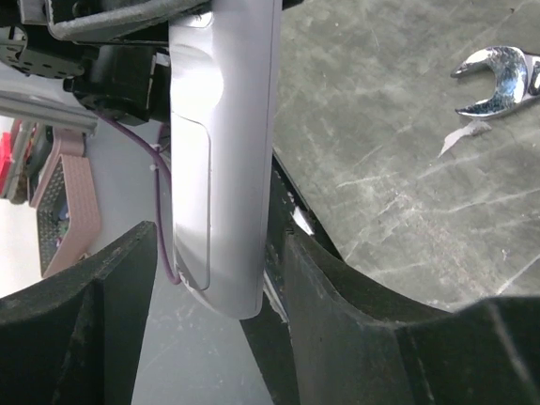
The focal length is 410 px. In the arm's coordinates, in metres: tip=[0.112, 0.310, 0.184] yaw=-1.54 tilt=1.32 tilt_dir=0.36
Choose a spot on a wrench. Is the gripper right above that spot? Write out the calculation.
Wrench: pixel (533, 76)
Going straight down, the gripper lands at: (217, 229)
Offset right in the image ≈ 0.068 m
Offset up in the image ≈ 0.092 m
Image right, in the arm's axes = (cos(yaw), sin(yaw)) = (cos(-1.54), sin(-1.54)) = (0.031, -1.000)
Image up, in the arm's axes = (-sin(yaw), cos(yaw)) = (1.000, 0.031)
Move = offset right * image right + offset up * image up = 0.068 * (0.031, -1.000) + 0.092 * (1.000, 0.031) = (0.094, -0.065) m
New position = tip + move = (0.112, 0.310) + (0.094, -0.065) = (0.206, 0.245) m
Length of the move = sqrt(0.094^2 + (-0.065)^2) = 0.114 m
Lined up (within 0.02 m)? 0.114 >= 0.02, so no
